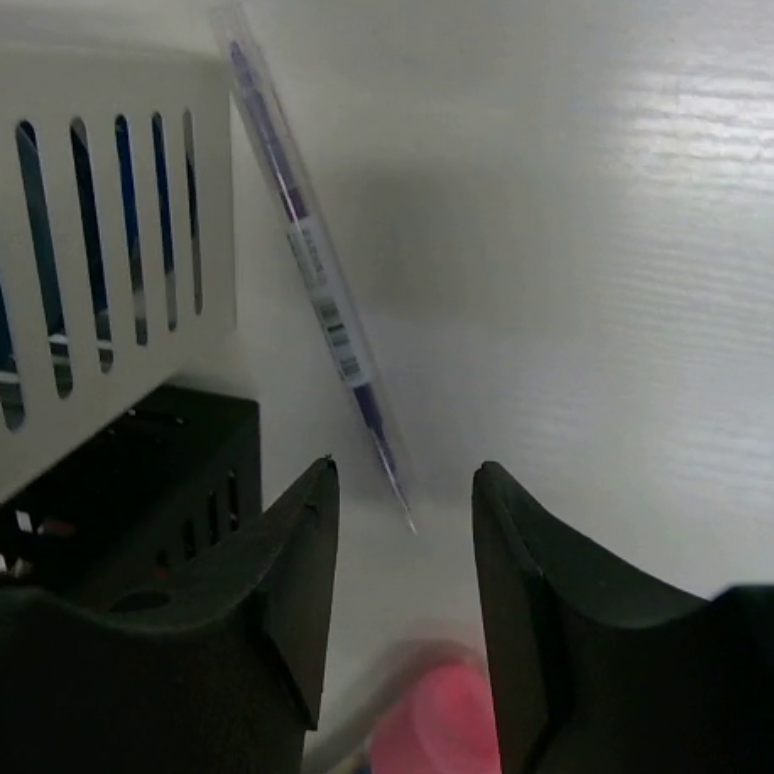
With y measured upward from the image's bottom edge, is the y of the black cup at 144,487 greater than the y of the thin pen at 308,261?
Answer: no
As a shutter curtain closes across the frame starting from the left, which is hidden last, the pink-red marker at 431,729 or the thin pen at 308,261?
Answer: the pink-red marker
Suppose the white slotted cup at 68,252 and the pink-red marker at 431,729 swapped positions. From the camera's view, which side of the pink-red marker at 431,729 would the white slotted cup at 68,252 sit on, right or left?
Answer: right
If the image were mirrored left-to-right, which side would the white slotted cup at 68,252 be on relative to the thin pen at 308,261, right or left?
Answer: right
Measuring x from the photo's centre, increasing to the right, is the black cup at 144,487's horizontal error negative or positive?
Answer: negative
